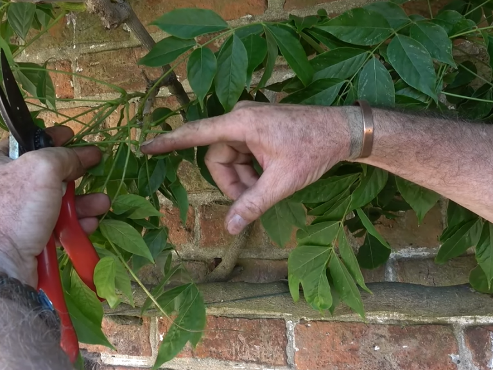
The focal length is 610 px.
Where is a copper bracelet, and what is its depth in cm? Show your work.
Location: (366, 128)
Endpoints: (364, 100), (366, 157)
Span in pixels = sqrt((366 - 364)**2 + (157 - 100)**2) = 57 px
Physical span ~ 5.8 cm
Depth = focal length * physical span / span in pixels = 610 * 5.8 / 57 = 62.1 cm
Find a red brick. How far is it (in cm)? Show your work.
Location: (240, 340)
Endpoints: (160, 332), (286, 342)
Span in pixels = sqrt((286 - 160)**2 + (342 - 332)**2) = 126 px
Physical span ~ 21.4 cm
Depth = focal length * physical span / span in pixels = 610 * 21.4 / 126 = 103.6 cm
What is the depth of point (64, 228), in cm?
61.9
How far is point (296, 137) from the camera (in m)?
0.620
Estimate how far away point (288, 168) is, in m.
0.627
